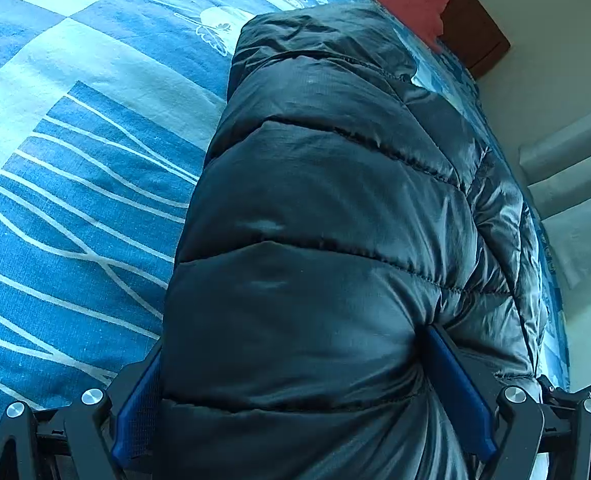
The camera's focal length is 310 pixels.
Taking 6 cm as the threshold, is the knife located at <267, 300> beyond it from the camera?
I don't see any knife in this image.
Please report the distance between the lens and the brown headboard. Report lengths in cm.
109.6 cm.
Find the blue patterned bed cover. Give the pixel, then the depth in cm.
<45, 160>, 10.0 cm
From the camera, how far is the spot at <417, 30>, in cm?
90.3 cm.
Locate the black quilted puffer jacket with one point.
<325, 191>
Guess how far the spot at <244, 466> is from the lens. Report lengths in cm.
6.3 cm.
